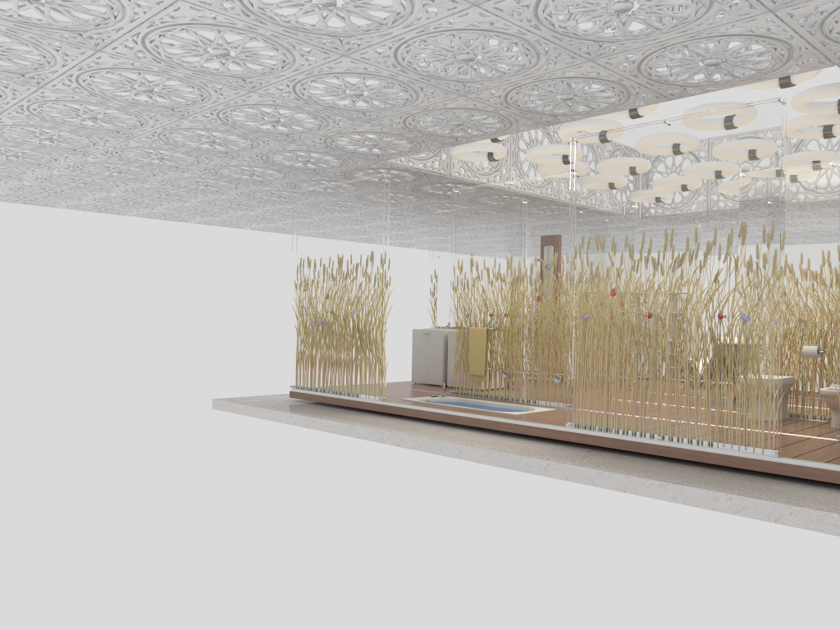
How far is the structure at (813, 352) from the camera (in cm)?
733.3
